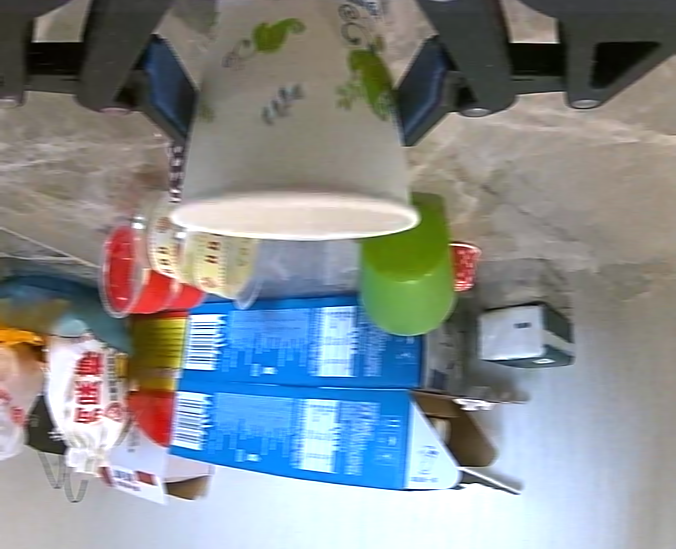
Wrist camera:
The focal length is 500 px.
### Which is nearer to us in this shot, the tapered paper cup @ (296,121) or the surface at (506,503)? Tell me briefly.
Pretty sure it's the tapered paper cup @ (296,121).

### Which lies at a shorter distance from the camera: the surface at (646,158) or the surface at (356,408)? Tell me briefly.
It's the surface at (646,158).

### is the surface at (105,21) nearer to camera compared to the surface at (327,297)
yes

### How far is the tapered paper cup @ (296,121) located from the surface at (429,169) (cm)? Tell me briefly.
roughly 18 centimetres

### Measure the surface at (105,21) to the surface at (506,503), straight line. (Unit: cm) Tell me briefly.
About 74 centimetres.

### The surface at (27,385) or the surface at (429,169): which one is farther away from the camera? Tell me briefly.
That's the surface at (27,385).

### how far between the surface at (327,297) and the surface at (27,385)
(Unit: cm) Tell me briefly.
About 41 centimetres.

